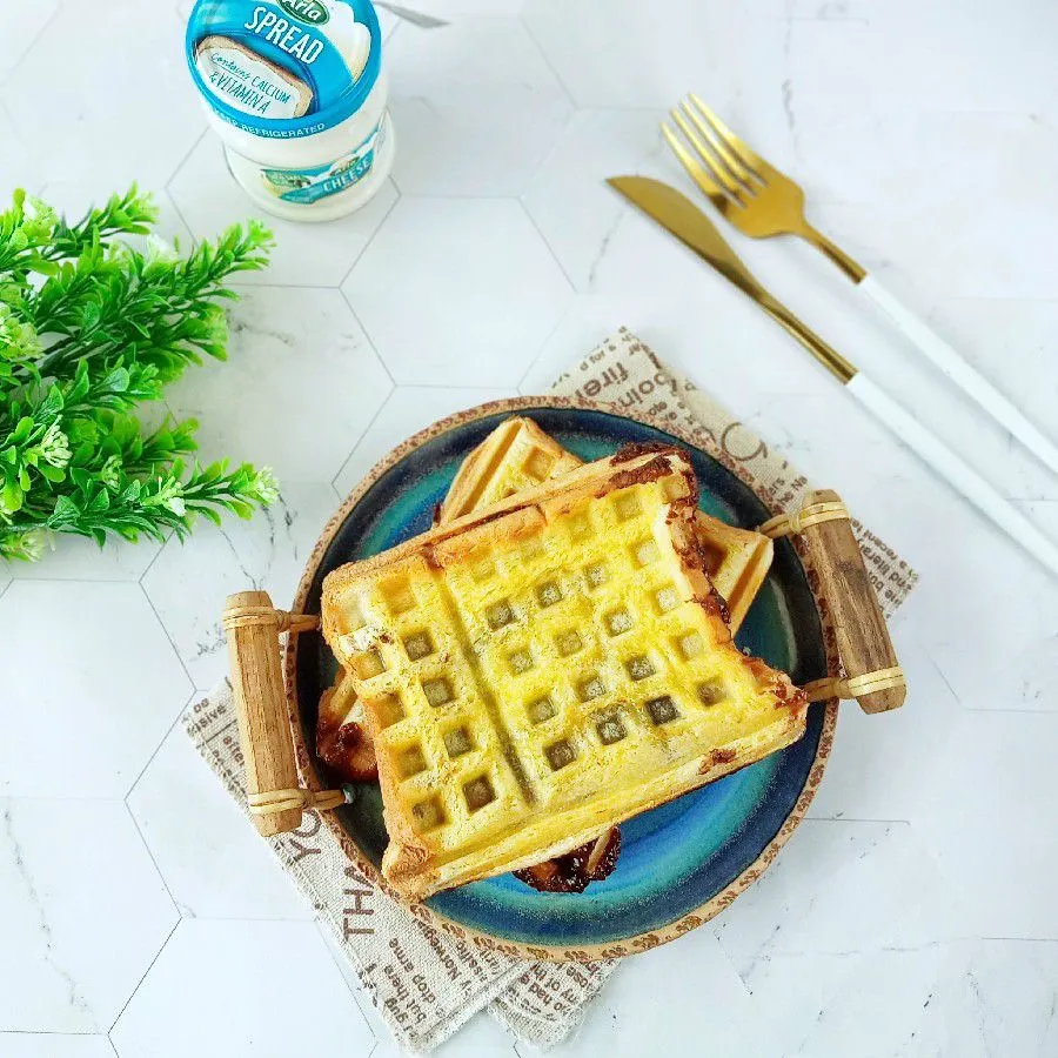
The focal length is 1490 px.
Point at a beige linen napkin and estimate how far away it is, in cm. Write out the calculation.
Position in the image: (384, 929)
Endpoints: (373, 999), (714, 406)
Span in the image = sqrt((714 - 373)^2 + (999 - 406)^2) = 684 px
Actual span ≈ 24.3 cm
Distance from the camera = focal length * actual span / span in the image = 1490 * 24.3 / 684 = 52.9 cm
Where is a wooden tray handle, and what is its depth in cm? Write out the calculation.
Position in the image: (268, 711)
Endpoints: (249, 591), (285, 831)
Span in the image = sqrt((285 - 249)^2 + (831 - 591)^2) = 243 px
Actual span ≈ 7.4 cm
Distance from the camera = focal length * actual span / span in the image = 1490 * 7.4 / 243 = 45.4 cm
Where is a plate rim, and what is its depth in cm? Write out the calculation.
Position in the image: (447, 922)
Endpoints: (447, 419), (658, 941)
Span in the image = sqrt((658 - 447)^2 + (941 - 419)^2) = 563 px
Actual span ≈ 18.5 cm
Distance from the camera = focal length * actual span / span in the image = 1490 * 18.5 / 563 = 49.0 cm
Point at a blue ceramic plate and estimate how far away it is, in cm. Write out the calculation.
Position in the image: (654, 843)
Endpoints: (433, 429), (710, 913)
Span in the image = sqrt((710 - 433)^2 + (913 - 429)^2) = 558 px
Actual span ≈ 18.6 cm
Distance from the camera = focal length * actual span / span in the image = 1490 * 18.6 / 558 = 49.7 cm
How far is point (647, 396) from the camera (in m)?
0.552
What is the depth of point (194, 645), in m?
0.553
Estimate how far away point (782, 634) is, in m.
0.507
